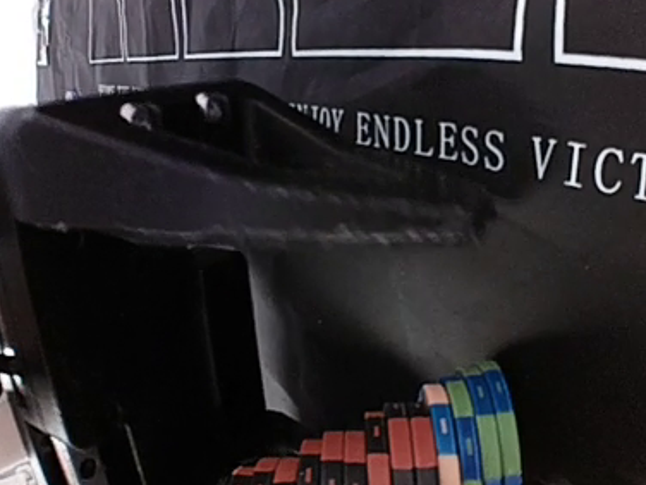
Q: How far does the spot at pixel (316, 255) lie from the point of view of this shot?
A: 154 mm
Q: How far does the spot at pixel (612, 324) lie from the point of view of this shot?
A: 86 mm
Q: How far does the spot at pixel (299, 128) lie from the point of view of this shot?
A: 120 mm
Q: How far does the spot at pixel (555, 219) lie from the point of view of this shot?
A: 92 mm
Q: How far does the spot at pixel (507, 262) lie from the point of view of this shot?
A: 102 mm
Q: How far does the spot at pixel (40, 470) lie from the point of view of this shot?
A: 127 mm
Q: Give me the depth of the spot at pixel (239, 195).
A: 87 mm
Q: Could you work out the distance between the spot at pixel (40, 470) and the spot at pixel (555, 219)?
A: 129 mm
